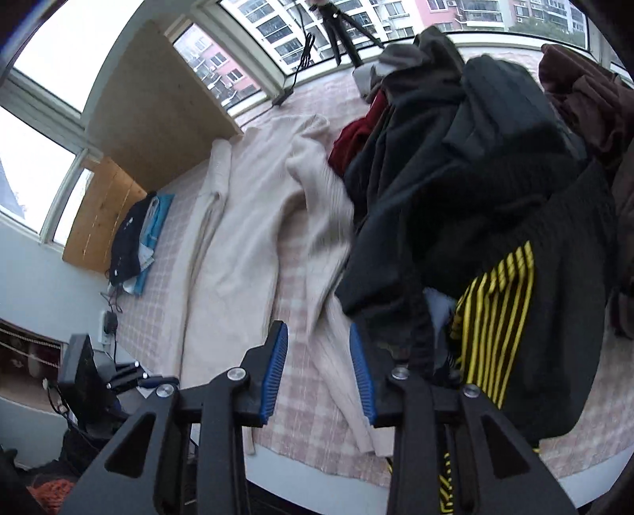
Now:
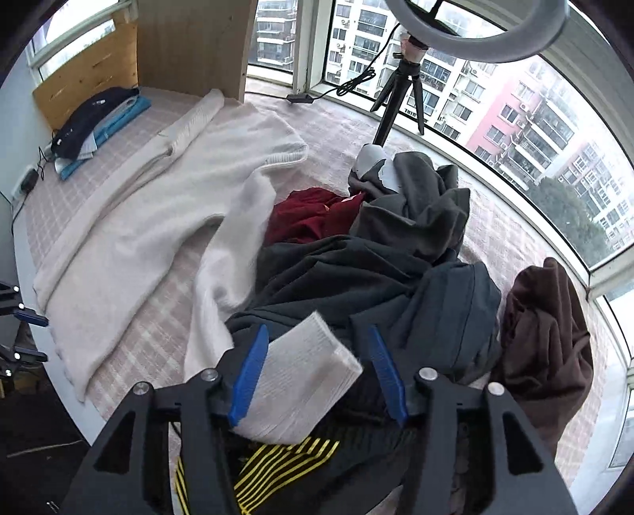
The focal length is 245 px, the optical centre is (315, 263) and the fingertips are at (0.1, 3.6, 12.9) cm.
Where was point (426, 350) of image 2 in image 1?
[513, 121]
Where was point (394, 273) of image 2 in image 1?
[445, 101]
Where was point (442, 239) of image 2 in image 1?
[451, 62]
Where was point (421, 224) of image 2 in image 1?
[426, 59]
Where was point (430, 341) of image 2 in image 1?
[509, 113]
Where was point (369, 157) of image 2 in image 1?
[363, 75]
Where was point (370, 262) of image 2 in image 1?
[421, 104]
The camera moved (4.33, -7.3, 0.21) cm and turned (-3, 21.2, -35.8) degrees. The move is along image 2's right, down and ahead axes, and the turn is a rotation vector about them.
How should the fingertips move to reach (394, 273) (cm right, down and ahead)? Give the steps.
In image 1: (445, 101)
Lens distortion: too large to triangulate
Depth by eye ≈ 16.5 cm
Right of the camera ≈ 5.6 cm
Down from the camera ≈ 0.7 cm
Offset = (right, down, depth) - fingertips = (5.6, 0.7, 16.5) - (0.1, 3.6, 12.9) = (5.5, -2.9, 3.6) cm
Between the fingers? no
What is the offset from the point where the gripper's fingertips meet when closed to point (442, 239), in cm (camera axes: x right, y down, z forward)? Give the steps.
In image 1: (451, 62)
Lens distortion: too large to triangulate
Depth by eye ≈ 15.4 cm
Right of the camera ≈ 8.9 cm
Down from the camera ≈ -1.7 cm
Offset = (right, down, depth) - fingertips = (8.9, -1.7, 15.4) - (0.1, 3.6, 12.9) = (8.8, -5.3, 2.5) cm
Between the fingers? no
